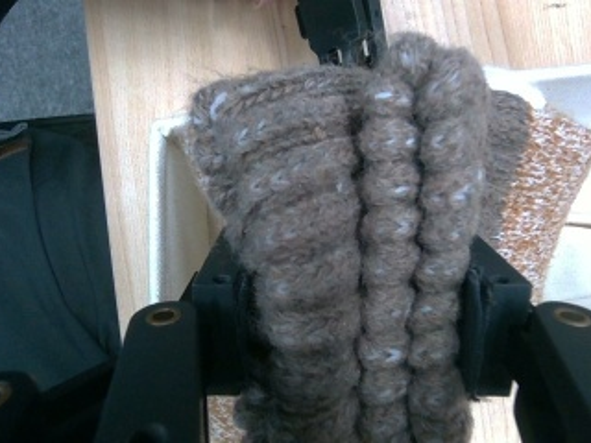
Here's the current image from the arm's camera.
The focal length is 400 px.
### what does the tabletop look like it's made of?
light-coloured wood

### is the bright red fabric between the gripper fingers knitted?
the fabric between the fingers is knitted, but it's greyish brown rather than bright red.

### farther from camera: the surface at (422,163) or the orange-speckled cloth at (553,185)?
The orange-speckled cloth at (553,185)

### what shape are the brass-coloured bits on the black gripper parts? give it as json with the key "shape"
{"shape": "round"}

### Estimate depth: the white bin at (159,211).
About 13.4 centimetres

